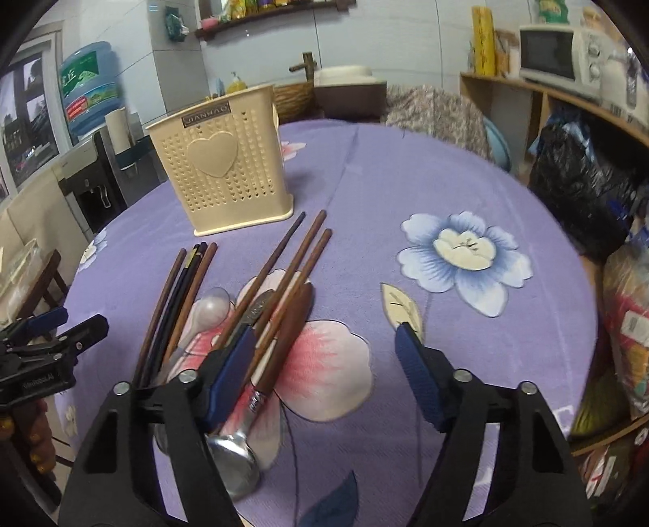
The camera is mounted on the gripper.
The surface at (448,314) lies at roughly 170 millimetres from the camera.
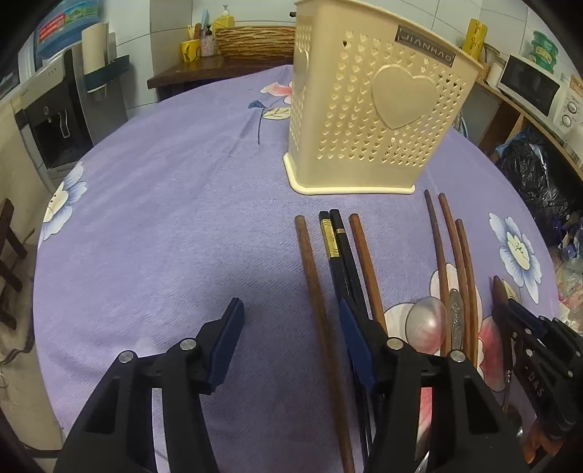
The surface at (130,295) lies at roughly 117 millimetres from the camera.
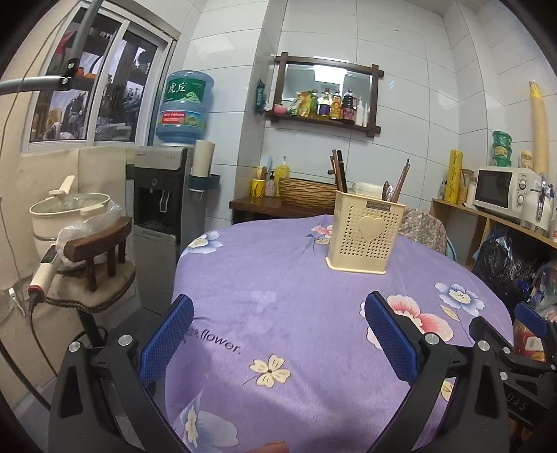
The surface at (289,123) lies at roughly 1330 millimetres from the camera.
